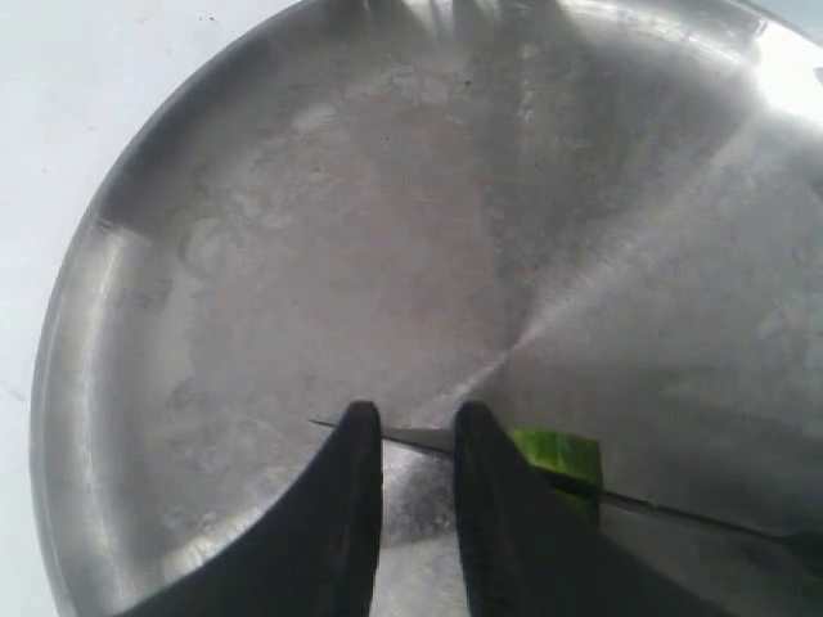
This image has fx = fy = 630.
Prompt: How far must the end effector travel sideways and vertically to aim directly at the steel plate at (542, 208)?
Response: right 0.040 m / up 0.023 m

Prompt: What forward advance puts the fingertips level with the steel plate?
Response: 0.094 m

